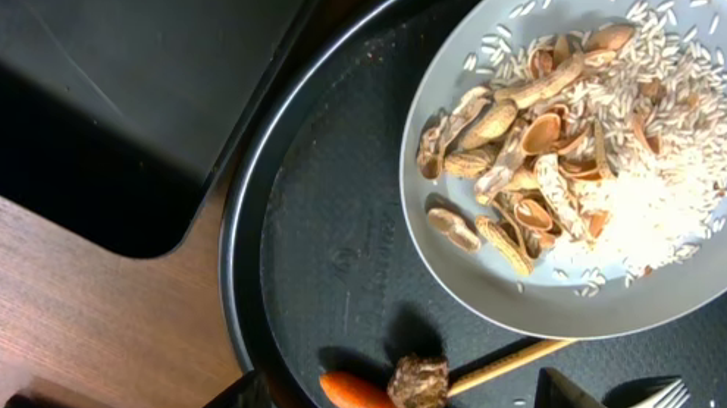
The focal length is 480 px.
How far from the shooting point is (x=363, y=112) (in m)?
0.222

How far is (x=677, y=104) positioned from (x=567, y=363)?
0.160m

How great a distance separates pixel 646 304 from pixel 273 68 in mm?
221

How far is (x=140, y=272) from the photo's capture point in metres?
0.272

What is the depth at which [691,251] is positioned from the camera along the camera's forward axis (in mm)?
232

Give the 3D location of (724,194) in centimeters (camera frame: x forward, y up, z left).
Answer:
(21.7, 0.5, -17.7)

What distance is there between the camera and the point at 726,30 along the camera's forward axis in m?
0.188

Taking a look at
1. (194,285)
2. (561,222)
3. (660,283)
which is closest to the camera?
(561,222)

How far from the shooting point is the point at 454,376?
0.925ft

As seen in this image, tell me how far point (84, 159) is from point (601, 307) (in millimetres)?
275

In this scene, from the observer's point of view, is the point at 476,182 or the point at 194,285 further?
the point at 194,285

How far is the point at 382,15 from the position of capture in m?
0.195

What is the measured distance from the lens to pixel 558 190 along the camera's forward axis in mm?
202

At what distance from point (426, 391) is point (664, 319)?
13.4cm

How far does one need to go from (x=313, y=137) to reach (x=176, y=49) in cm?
6.9

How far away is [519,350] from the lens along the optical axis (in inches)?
10.65

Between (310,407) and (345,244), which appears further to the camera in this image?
(310,407)

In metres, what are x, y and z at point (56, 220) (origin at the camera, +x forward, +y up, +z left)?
(0.229, -0.008, 0.139)

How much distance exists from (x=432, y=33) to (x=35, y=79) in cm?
18.0

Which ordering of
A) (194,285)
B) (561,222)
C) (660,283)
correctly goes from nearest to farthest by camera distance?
(561,222)
(660,283)
(194,285)

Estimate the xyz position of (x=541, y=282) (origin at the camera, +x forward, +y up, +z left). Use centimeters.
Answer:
(24.8, -4.2, -9.6)

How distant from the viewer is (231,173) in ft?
0.760

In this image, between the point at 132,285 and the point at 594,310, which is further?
the point at 132,285
